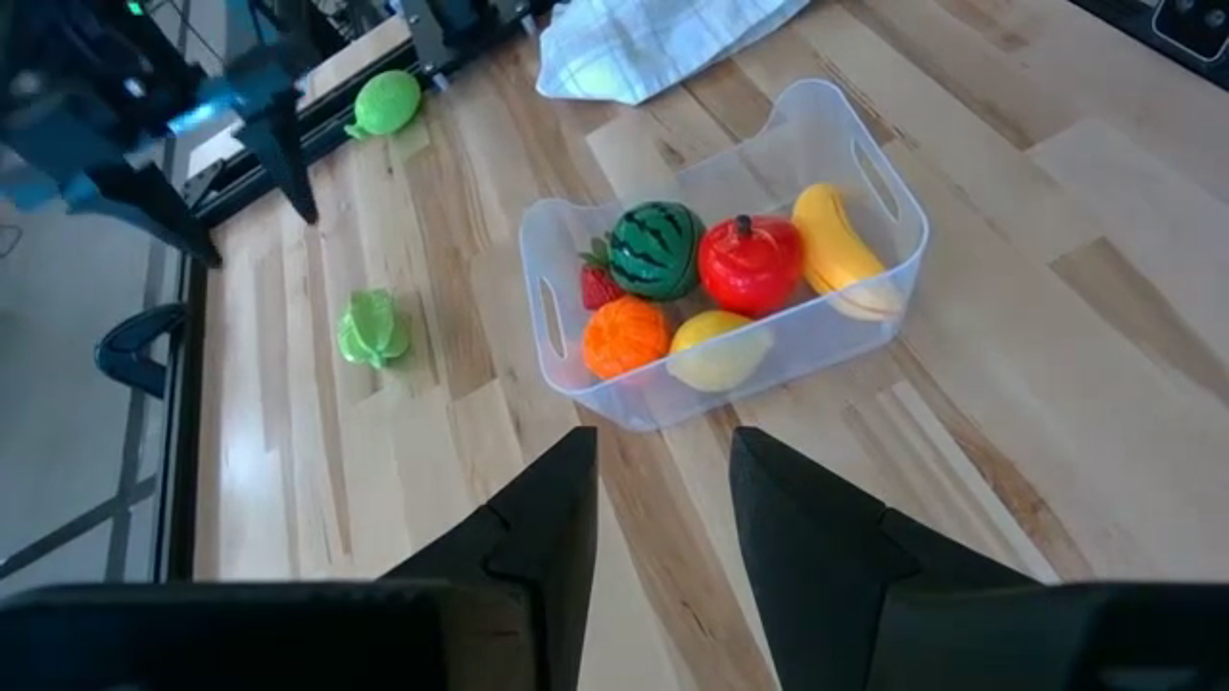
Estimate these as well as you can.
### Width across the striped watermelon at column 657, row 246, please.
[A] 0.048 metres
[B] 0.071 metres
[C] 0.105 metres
[A]

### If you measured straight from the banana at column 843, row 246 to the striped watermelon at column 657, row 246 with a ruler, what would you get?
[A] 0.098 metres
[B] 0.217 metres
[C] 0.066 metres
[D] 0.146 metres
[A]

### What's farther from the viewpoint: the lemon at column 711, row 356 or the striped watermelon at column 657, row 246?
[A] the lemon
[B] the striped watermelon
[B]

